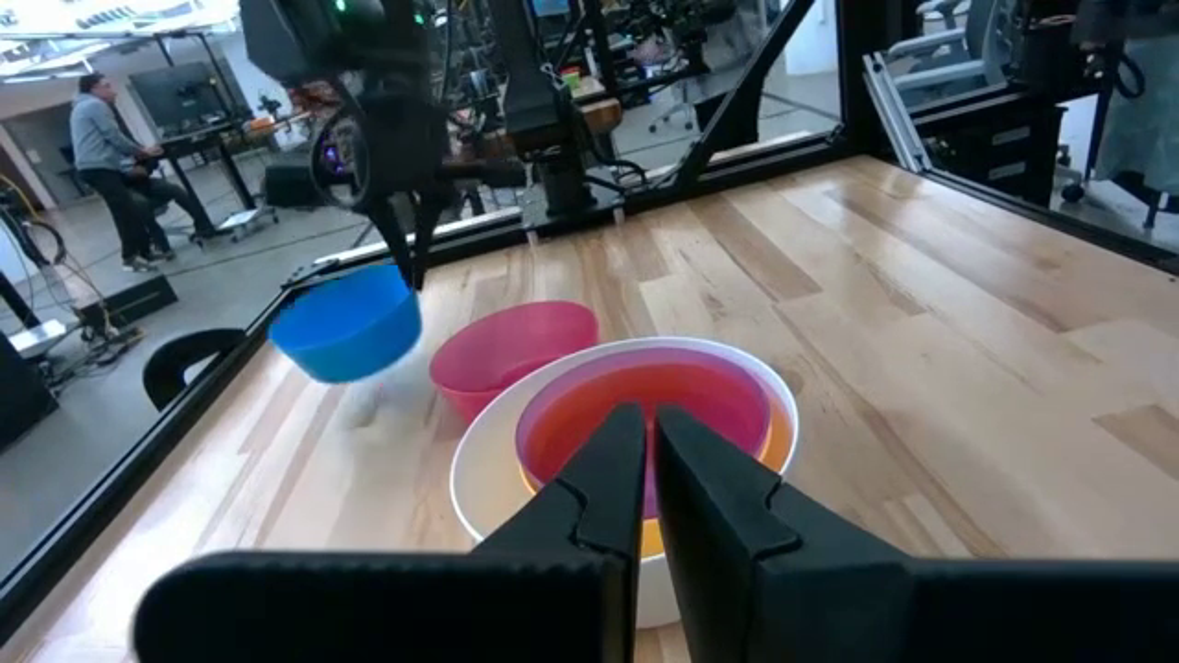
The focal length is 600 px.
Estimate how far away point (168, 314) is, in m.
3.045
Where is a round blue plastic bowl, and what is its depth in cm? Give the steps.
Pixel: (358, 343)
Opposite edges: (291, 356), (415, 295)
Apparent span = √((415 - 291)² + (356 - 295)²) = 138 px
Physical span ≈ 10.1 cm
Depth = focal length × physical span / apparent span = 600 × 10.1 / 138 = 43.9 cm
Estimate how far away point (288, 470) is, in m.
0.448
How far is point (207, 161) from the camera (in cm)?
381.9
